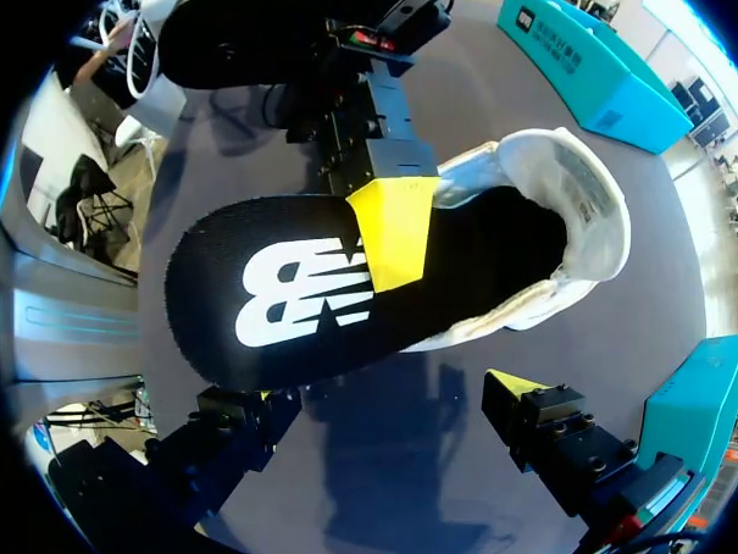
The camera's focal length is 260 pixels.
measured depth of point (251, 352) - 6.4 cm
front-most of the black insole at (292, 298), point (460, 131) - the black insole at (292, 298)
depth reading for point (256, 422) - 6.8 cm
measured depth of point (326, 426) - 19.4 cm
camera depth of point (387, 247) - 8.1 cm
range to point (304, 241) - 7.4 cm
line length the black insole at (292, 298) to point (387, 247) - 3.3 cm
